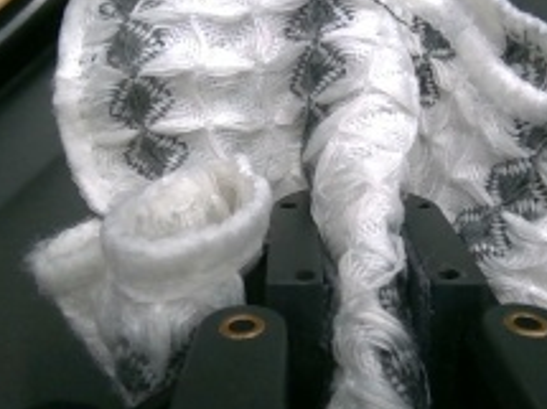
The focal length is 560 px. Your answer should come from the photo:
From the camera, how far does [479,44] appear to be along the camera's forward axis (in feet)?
0.448

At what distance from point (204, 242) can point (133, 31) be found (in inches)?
2.34

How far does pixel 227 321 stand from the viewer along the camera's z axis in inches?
2.86

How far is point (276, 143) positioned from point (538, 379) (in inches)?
3.10

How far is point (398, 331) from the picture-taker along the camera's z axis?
0.079 m

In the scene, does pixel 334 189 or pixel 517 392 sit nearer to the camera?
pixel 517 392

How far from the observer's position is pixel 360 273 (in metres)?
0.084

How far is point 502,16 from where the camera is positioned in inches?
5.61

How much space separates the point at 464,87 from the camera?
5.37 inches

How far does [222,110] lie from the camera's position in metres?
0.122

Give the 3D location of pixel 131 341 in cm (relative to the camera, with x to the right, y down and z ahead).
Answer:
(-2.2, 2.2, 9.0)

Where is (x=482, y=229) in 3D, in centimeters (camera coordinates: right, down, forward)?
(5.0, 0.6, 13.0)

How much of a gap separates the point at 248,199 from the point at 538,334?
0.049 metres

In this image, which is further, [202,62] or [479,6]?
[479,6]

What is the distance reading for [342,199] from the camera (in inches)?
3.71

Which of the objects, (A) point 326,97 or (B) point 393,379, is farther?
(A) point 326,97

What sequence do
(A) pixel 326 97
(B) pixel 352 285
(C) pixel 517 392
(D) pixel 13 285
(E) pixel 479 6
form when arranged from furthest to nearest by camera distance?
(D) pixel 13 285, (E) pixel 479 6, (A) pixel 326 97, (B) pixel 352 285, (C) pixel 517 392

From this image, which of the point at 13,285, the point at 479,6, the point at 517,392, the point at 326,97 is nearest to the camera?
the point at 517,392

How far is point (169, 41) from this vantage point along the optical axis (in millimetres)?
121

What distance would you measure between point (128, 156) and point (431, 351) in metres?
0.077

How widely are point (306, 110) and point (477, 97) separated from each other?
1.82 inches

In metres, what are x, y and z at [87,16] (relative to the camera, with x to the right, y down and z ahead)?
(-0.041, -0.042, 0.124)

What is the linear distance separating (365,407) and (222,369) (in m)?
0.022
